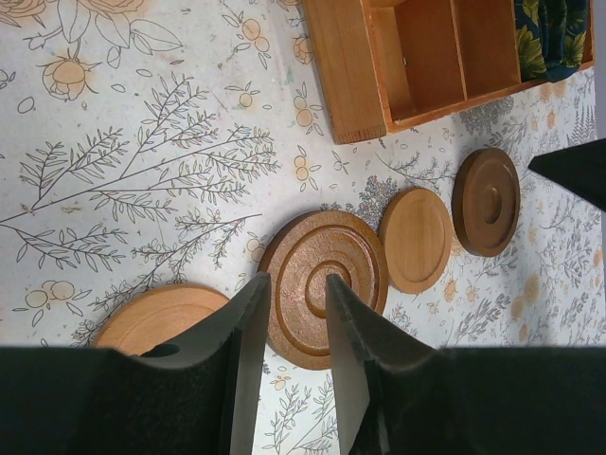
**pixel (428, 154) vs pixel (132, 172), which is further away**
pixel (428, 154)

**In this picture, how far from the camera is pixel (226, 164)? Use centimetres. Digits only.**
21.4

**Which is farther out, pixel (429, 144) or pixel (411, 344)?**
pixel (429, 144)

**How far is pixel (112, 255) located from pixel (411, 344)? Use centimetres. Digits only.**
15.9

